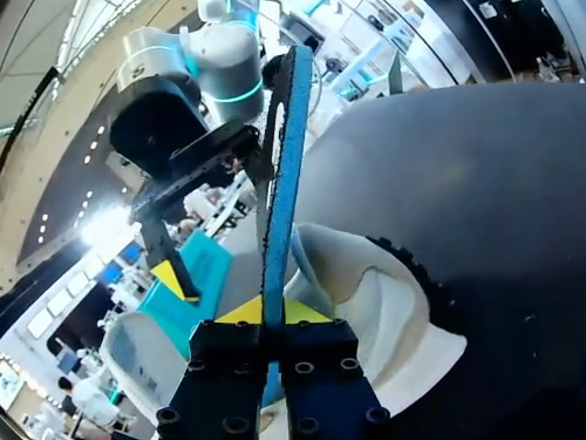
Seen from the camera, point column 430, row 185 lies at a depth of 23.9 centimeters.
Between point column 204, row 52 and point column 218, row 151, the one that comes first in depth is point column 218, row 151.
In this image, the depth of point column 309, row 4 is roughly 90.0 centimeters.
